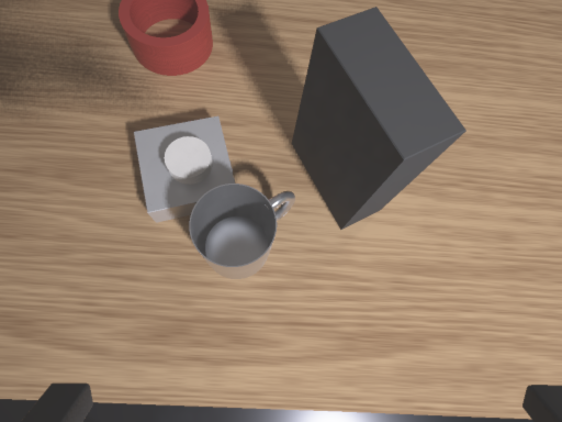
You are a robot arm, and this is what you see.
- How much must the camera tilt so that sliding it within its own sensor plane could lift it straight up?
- 71°
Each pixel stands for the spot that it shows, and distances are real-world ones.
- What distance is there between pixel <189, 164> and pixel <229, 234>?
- 8 cm
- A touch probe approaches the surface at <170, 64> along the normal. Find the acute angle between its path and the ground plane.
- 0°
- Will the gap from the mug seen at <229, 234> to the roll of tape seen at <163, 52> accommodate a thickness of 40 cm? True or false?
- false
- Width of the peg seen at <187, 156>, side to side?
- 4 cm
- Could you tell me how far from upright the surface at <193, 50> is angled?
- 0°
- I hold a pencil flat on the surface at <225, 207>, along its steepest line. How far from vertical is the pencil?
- 2°
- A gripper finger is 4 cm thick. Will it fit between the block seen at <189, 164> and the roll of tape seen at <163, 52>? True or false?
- true
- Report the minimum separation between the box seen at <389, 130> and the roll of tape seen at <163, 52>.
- 15 cm
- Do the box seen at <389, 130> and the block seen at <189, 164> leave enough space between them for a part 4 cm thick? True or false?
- true
